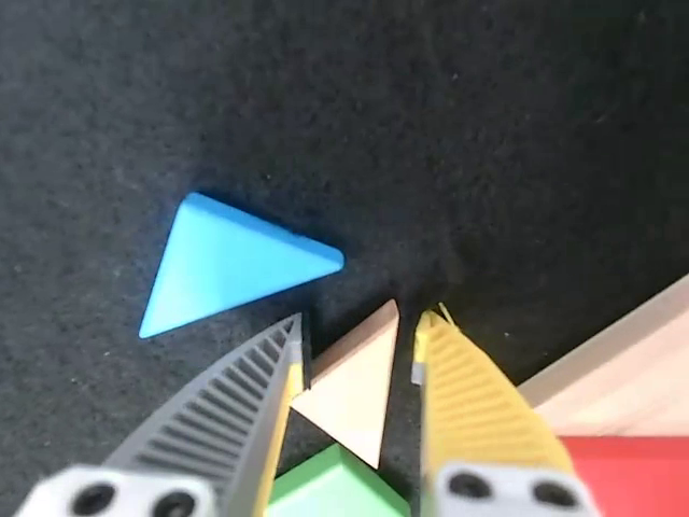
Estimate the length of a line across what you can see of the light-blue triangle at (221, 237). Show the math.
Physical size ~ 2.6 cm
Edge pixels: (207, 197), (244, 303)
Size in the image = sqrt((244 - 207)**2 + (303 - 197)**2) = 112 px
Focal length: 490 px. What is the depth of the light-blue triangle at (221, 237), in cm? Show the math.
Depth = focal length * physical size / size in the image = 490 * 2.6 / 112 = 11.4 cm
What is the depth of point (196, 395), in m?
0.094
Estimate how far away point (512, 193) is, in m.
0.107
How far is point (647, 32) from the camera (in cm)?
9.1
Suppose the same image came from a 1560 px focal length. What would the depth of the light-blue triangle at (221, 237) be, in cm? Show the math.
Depth = focal length * physical size / size in the image = 1560 * 2.6 / 112 = 36.2 cm
